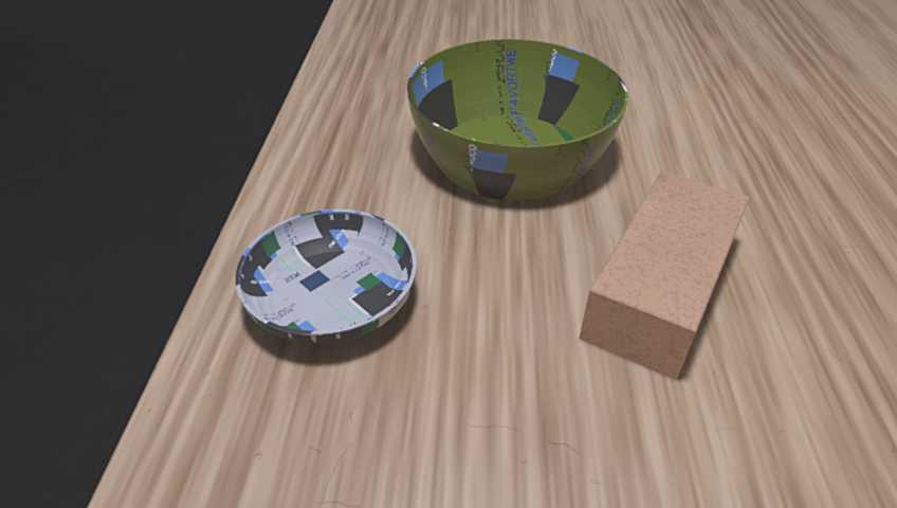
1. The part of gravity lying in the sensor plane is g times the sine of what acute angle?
47°.
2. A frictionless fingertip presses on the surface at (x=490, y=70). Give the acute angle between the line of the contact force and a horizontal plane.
17°.
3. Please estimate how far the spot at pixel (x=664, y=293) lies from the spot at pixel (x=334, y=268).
17.8 cm.
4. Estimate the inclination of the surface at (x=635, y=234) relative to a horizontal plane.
0°.
